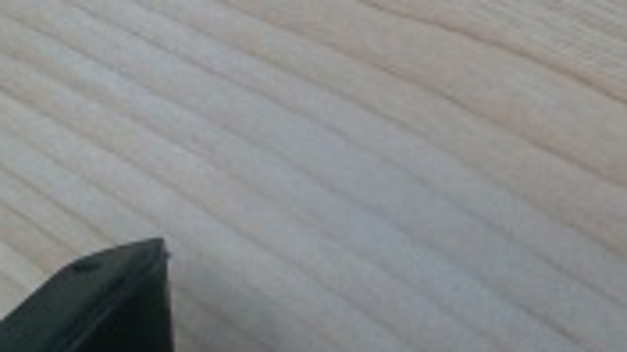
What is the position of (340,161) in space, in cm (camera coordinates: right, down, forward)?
(0.5, -0.2, 12.4)

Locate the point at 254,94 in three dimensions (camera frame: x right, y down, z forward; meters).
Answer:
(-0.009, -0.013, 0.134)

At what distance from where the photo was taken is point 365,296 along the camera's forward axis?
11.1 cm

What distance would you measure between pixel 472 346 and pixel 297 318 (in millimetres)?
25

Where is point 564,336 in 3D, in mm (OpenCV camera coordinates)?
(36, 23, 105)

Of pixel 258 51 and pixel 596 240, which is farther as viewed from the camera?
pixel 258 51

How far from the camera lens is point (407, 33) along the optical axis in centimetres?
13.8

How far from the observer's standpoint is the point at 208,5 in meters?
0.146

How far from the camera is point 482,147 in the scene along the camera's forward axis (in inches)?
4.87

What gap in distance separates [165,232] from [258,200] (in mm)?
15

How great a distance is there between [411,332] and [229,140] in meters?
0.044

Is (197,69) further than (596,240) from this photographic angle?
Yes

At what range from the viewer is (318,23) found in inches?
5.56

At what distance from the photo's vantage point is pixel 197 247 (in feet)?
0.390

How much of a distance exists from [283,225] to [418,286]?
23 mm

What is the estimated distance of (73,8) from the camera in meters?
0.148

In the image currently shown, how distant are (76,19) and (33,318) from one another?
8.7 centimetres

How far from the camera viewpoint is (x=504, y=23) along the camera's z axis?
0.138 metres

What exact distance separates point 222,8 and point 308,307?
6.1cm

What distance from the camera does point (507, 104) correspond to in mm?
128
